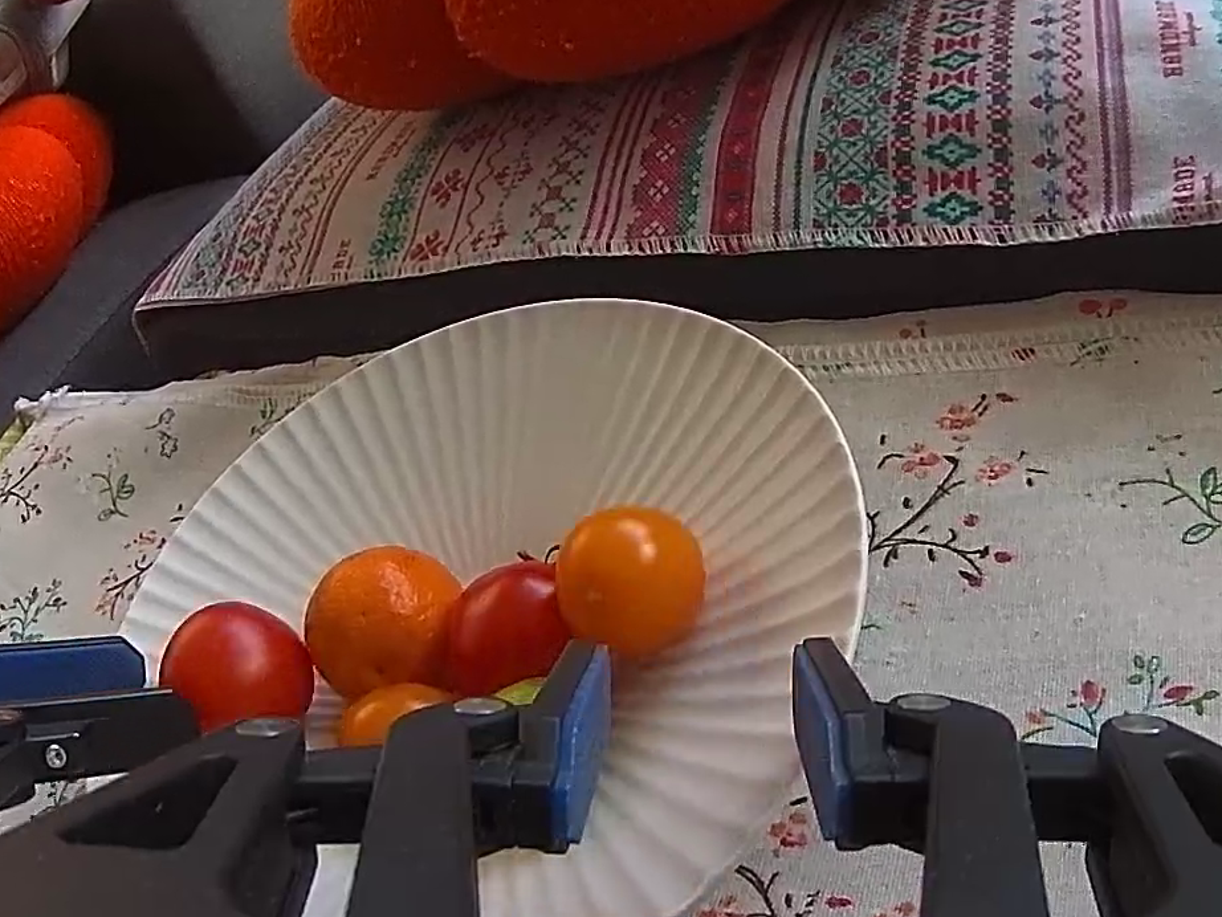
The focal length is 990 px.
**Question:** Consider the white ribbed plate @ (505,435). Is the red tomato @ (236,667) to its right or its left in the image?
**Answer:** left

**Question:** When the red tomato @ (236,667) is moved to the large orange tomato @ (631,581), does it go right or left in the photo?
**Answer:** right

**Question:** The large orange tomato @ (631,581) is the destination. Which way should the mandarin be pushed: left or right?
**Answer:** right

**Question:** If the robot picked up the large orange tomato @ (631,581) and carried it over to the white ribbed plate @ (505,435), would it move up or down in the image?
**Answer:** up

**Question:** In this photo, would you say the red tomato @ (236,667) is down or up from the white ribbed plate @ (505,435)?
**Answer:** down

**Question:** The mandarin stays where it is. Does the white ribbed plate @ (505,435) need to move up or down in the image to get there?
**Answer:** down

